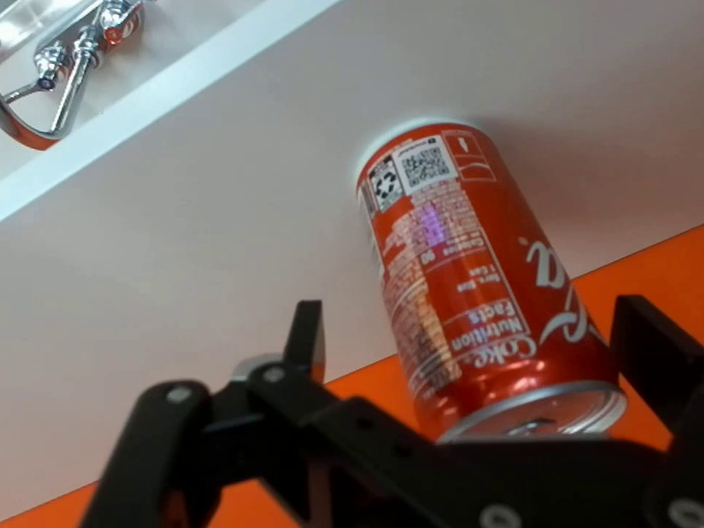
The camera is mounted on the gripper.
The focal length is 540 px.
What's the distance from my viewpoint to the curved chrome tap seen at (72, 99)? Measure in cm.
I'd say 54.3 centimetres.
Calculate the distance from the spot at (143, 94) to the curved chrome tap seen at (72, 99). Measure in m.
My estimate is 0.430 metres.
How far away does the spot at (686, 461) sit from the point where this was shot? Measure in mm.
Maybe 80 millimetres.
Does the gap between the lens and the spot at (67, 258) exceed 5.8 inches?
Yep
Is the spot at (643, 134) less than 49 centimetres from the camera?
Yep
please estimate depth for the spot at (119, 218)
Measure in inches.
Depth: 7.8 inches.
